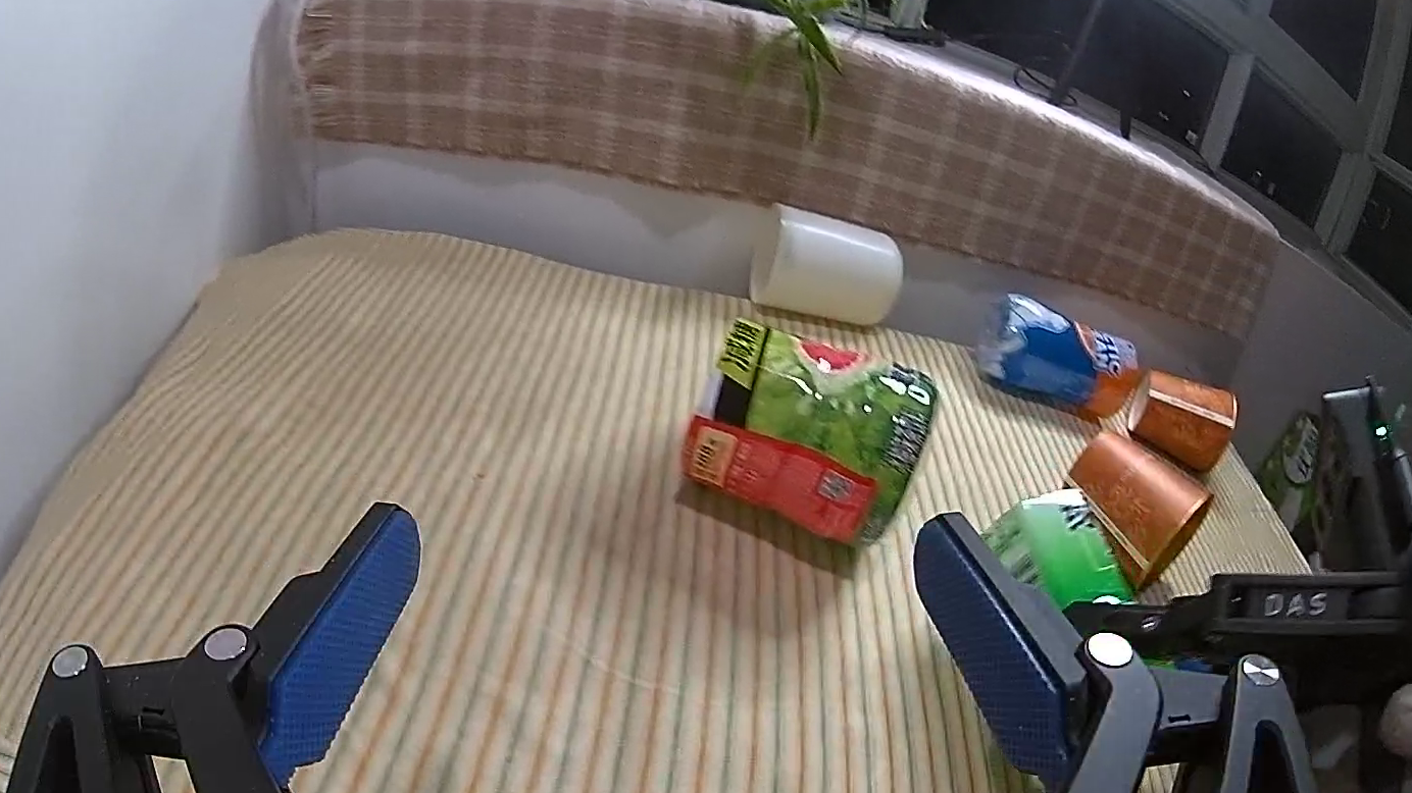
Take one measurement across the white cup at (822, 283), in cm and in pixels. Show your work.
Actual size ≈ 7.1 cm
Edge pixels: (814, 318), (839, 221)
Size in the image = √((839 - 814)² + (318 - 221)²) = 100 px
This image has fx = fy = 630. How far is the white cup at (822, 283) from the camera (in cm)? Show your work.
Distance from the camera = focal length · actual size / size in the image = 630 · 7.1 / 100 = 44.7 cm
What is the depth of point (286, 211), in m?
0.47
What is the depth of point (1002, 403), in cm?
40.2
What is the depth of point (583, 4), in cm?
37.7
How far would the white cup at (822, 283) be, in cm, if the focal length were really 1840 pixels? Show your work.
Distance from the camera = focal length · actual size / size in the image = 1840 · 7.1 / 100 = 130.6 cm
